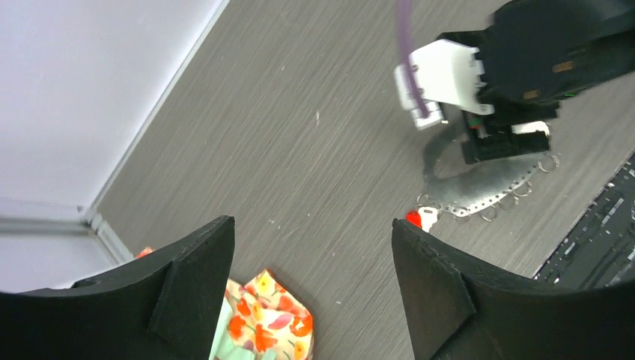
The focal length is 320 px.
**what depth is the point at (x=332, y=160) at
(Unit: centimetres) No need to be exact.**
51 cm.

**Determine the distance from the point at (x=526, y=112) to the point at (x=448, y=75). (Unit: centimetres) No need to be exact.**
9 cm.

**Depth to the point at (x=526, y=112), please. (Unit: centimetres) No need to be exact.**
28 cm.

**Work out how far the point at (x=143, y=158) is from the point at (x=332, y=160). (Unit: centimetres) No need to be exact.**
42 cm.

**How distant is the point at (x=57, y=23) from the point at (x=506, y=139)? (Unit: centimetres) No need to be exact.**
66 cm.

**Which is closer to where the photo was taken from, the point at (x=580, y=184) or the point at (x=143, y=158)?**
The point at (x=580, y=184).

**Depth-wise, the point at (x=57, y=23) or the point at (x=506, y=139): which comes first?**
The point at (x=506, y=139).

